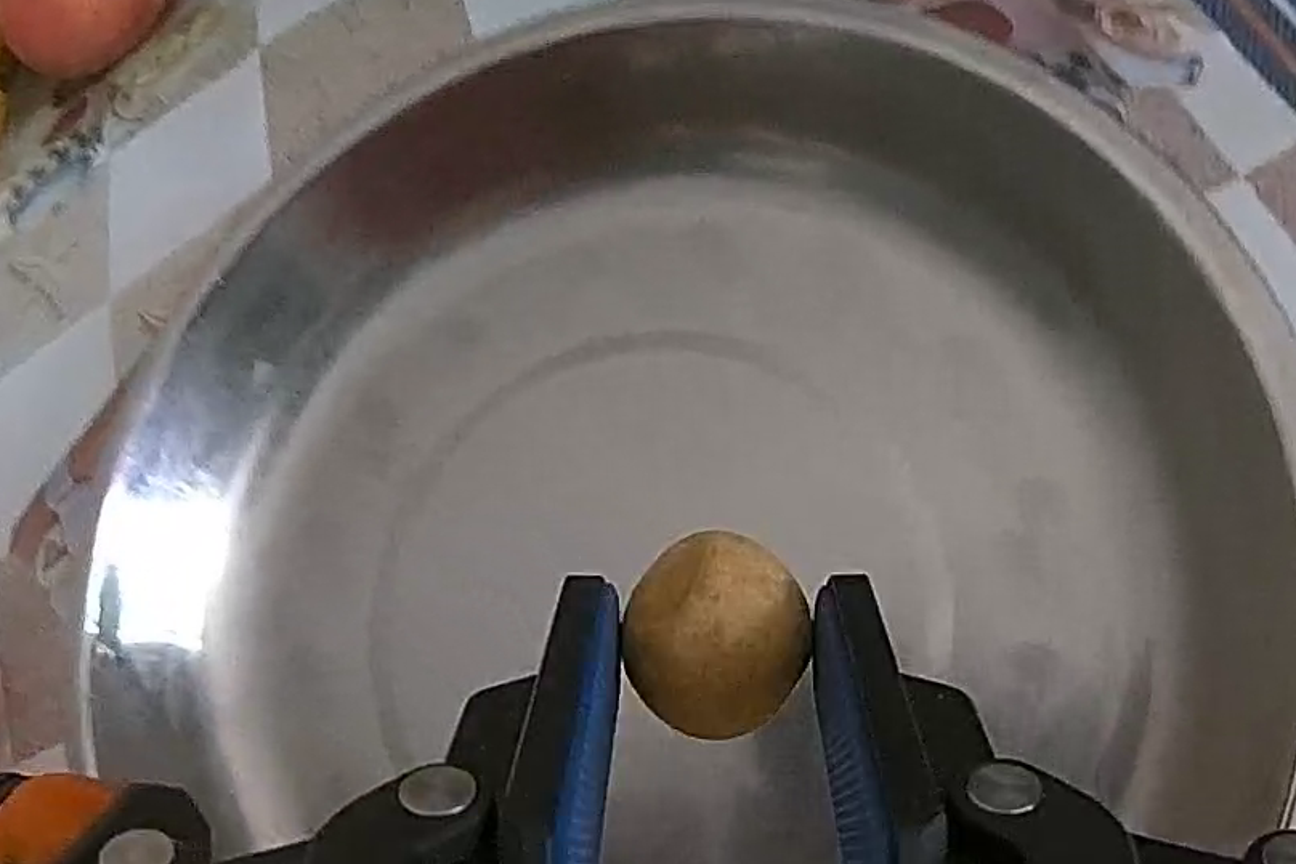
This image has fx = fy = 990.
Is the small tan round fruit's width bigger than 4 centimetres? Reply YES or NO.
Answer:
NO.
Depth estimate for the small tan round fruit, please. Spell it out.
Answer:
Twelve centimetres.
